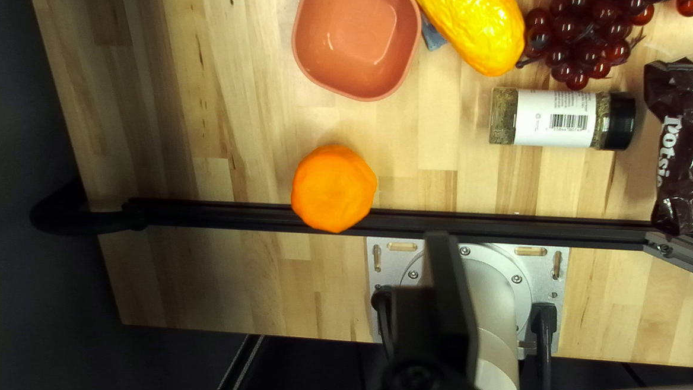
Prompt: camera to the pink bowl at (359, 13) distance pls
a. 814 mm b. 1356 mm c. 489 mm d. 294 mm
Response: c. 489 mm

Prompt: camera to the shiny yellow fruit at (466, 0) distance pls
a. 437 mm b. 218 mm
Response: a. 437 mm

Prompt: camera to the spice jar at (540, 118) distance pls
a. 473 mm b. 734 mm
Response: a. 473 mm

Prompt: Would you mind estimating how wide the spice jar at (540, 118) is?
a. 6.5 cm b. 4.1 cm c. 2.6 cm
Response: b. 4.1 cm

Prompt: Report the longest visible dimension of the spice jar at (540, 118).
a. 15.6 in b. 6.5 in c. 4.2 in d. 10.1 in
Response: c. 4.2 in

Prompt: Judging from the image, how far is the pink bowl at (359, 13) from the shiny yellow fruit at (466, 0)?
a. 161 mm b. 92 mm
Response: b. 92 mm

